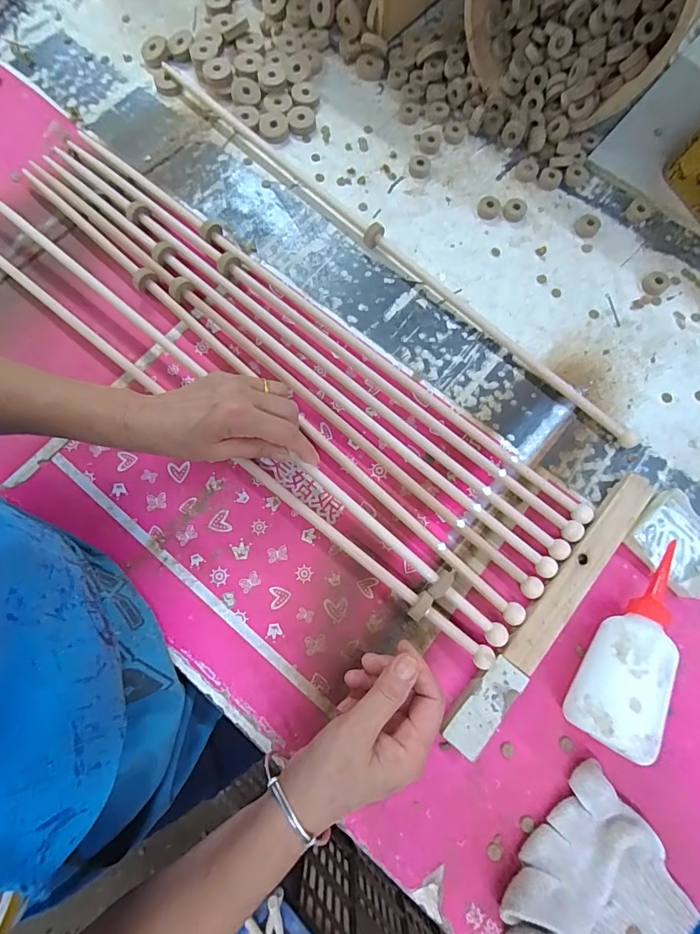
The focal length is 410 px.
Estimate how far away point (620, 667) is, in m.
0.316
